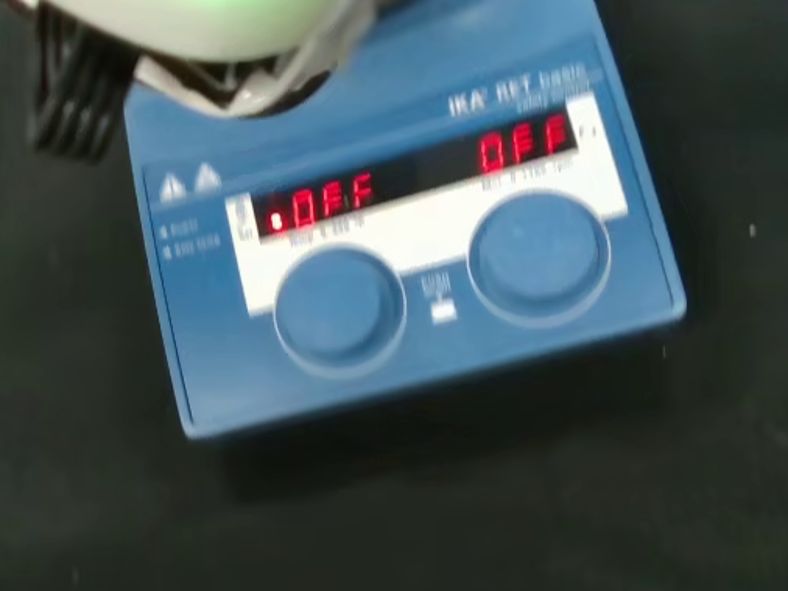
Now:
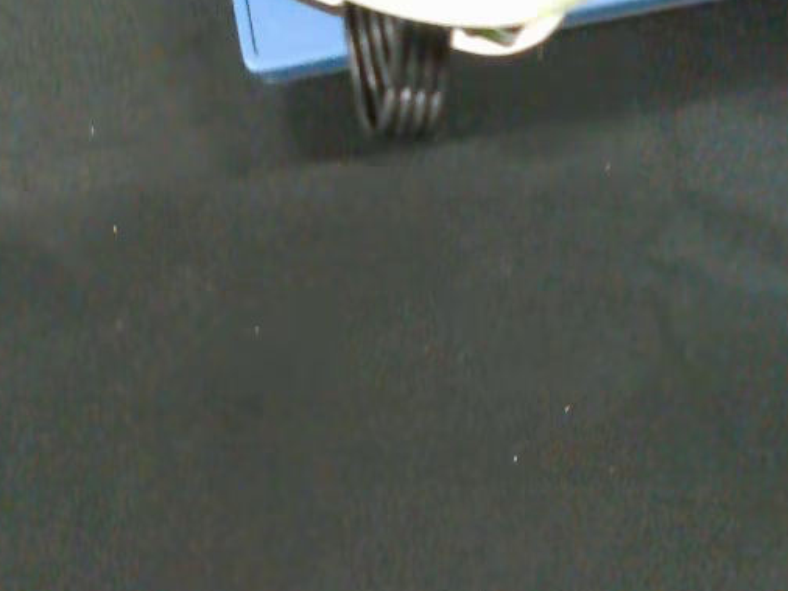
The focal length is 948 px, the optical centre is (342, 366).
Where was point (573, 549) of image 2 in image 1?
out of view
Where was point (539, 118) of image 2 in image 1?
[438, 455]
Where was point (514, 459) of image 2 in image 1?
out of view
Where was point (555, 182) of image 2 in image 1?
[457, 510]
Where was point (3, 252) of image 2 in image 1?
out of view
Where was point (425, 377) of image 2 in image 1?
out of view
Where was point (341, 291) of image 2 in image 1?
out of view
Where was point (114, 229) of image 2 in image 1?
[76, 580]
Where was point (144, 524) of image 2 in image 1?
out of view
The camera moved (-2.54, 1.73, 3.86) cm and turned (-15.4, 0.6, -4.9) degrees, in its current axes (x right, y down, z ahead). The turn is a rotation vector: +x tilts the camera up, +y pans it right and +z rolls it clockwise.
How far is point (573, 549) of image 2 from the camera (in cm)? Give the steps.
Match in image 1: out of view, so can't triangulate
Depth ~ 23.4 cm
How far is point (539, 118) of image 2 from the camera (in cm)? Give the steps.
Match in image 1: (438, 455)
Lens distortion: small
Without the rotation = (438, 455) rotated by (15.4, -0.6, 4.9) degrees = (432, 206)
Parallax in x = 432 - 539 = -107 px
Pixels from centre = 432 - 342 = 90 px
Depth = (focal length * move right - pixels from centre * move ahead) / parallax = (948 * (-2.54) - 90 * 3.86) / (-107) = (-2407.92 - 347.4) / (-107) = -2755.32 / (-107) = 25.8 cm
